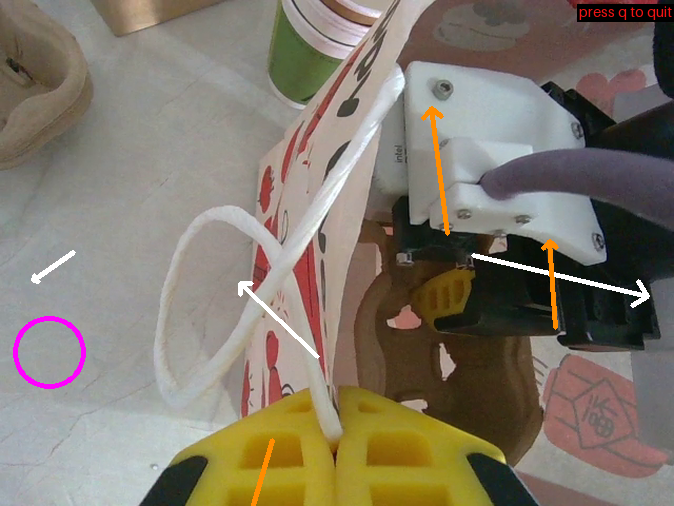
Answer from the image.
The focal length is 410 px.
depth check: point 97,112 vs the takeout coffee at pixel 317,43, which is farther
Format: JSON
{"estimate": "point 97,112"}
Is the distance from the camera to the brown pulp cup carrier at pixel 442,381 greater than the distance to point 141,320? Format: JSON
{"estimate": false}
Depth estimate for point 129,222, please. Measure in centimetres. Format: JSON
{"estimate_cm": 30.3}
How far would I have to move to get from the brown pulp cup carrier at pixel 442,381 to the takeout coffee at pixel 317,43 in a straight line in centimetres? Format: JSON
{"estimate_cm": 22.2}
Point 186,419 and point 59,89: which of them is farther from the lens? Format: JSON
{"estimate": "point 186,419"}
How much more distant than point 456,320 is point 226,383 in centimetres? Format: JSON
{"estimate_cm": 13.6}
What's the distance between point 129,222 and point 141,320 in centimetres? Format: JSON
{"estimate_cm": 7.3}
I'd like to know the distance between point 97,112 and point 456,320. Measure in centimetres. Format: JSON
{"estimate_cm": 29.7}
